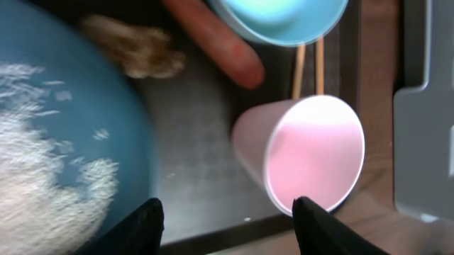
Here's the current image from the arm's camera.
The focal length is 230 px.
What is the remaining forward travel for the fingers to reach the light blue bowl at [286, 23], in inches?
5.7 inches
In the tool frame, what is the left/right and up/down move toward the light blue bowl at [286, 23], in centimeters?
4.9 centimeters to the right / 6.6 centimeters up
